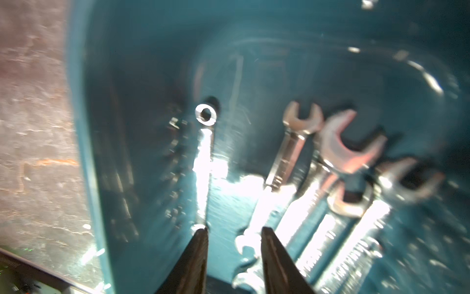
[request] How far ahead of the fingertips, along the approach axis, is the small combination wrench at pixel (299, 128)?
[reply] 0.032 m
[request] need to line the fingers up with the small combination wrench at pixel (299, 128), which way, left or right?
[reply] Right
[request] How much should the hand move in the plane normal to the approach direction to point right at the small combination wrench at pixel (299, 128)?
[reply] Right by 0.040 m, up by 0.051 m
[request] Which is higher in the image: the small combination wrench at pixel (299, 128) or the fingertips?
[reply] The small combination wrench at pixel (299, 128)
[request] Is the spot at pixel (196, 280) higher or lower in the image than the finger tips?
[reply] Lower
